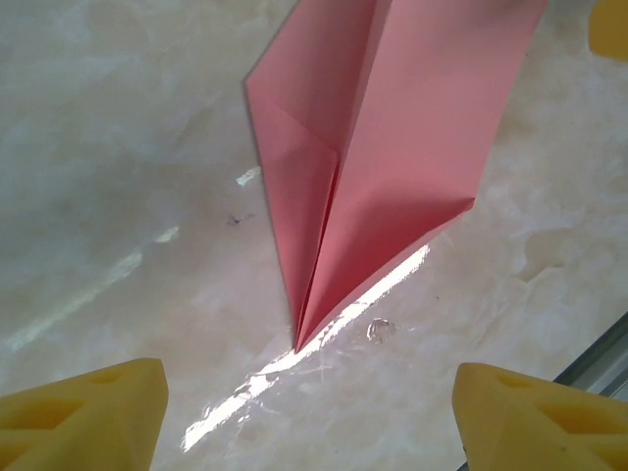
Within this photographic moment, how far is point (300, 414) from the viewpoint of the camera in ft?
0.670

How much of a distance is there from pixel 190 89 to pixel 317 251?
9.7 centimetres

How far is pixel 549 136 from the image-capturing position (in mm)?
227

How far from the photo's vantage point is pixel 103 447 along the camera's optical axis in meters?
0.067

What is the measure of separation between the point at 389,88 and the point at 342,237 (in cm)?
8.1

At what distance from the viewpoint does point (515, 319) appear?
233mm

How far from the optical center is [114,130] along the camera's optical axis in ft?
0.558

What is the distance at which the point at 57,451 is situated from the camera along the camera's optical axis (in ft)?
0.183

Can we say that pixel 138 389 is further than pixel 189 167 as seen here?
No

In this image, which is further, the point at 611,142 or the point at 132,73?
the point at 611,142

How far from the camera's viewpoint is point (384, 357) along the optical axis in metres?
0.213

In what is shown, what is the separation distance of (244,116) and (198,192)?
42 millimetres

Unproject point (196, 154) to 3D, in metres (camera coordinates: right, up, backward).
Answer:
(-0.052, 0.039, -0.180)

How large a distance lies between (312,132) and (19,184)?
13.2 cm

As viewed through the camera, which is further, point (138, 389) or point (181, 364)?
point (181, 364)

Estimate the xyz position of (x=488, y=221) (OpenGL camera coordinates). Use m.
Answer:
(0.104, 0.010, -0.222)

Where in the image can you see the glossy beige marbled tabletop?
(118,147)

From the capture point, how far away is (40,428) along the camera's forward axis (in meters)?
0.071
